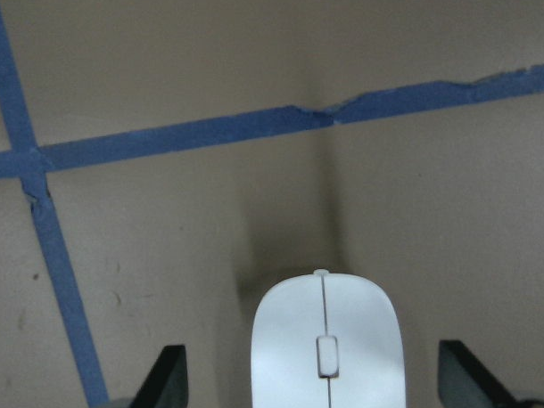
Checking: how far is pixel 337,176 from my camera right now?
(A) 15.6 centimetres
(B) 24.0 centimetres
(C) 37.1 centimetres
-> A
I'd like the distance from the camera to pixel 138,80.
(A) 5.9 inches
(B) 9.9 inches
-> A
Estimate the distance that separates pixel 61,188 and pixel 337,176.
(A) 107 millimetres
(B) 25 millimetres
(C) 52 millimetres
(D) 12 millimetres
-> A
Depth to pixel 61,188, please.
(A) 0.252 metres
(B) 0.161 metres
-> B
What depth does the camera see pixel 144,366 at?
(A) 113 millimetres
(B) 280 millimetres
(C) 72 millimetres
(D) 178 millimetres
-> D
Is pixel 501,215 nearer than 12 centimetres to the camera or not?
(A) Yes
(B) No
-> B
